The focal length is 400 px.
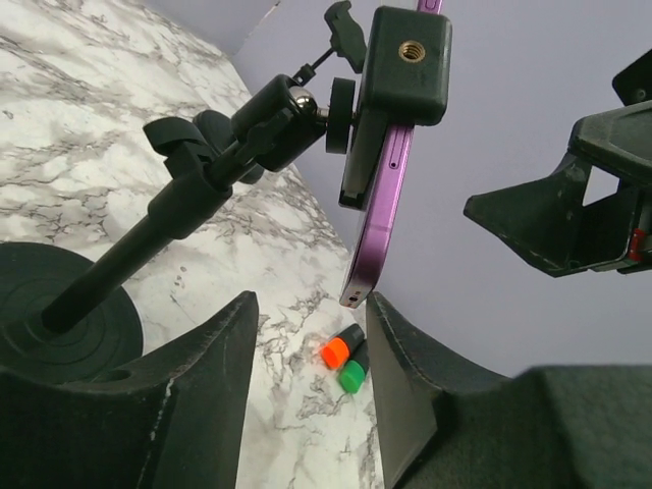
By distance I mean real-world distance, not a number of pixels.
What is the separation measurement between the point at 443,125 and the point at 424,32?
55.4 cm

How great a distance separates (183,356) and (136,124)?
0.39 m

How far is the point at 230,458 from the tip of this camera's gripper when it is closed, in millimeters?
60

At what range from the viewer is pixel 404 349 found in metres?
0.09

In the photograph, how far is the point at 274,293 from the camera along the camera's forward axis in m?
0.43

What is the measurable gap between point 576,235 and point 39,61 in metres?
0.45

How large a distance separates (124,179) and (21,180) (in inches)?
3.35

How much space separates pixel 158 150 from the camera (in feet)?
0.53

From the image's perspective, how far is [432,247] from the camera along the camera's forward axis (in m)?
0.65

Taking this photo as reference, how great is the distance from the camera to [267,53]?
75.5 centimetres

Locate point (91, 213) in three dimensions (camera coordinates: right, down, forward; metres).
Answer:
(-0.178, -0.027, 0.296)

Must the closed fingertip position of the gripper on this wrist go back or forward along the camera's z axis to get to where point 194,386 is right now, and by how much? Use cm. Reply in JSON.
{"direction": "back", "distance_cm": 7.0}

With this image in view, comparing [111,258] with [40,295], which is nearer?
[111,258]

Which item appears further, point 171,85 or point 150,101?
point 171,85

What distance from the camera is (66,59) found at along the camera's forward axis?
373 millimetres

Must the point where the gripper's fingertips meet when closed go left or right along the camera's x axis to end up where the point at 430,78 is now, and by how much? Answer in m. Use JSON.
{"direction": "right", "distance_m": 0.035}

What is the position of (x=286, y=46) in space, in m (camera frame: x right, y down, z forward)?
(-0.079, -0.377, 0.737)

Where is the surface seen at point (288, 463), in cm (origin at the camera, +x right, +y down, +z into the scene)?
(-3.2, 16.9, 31.3)

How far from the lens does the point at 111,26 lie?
0.47 meters

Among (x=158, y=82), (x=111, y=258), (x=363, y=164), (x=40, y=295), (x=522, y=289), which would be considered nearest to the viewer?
(x=363, y=164)

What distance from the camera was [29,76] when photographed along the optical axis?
0.32 m

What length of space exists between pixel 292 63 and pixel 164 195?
0.66 meters

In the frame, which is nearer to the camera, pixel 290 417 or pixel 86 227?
pixel 86 227

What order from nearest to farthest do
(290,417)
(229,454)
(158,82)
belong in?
1. (229,454)
2. (290,417)
3. (158,82)

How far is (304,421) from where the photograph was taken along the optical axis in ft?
1.16

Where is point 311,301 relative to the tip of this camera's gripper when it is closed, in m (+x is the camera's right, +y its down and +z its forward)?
(-0.015, 0.043, 0.335)

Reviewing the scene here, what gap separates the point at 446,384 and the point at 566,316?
61.5 centimetres
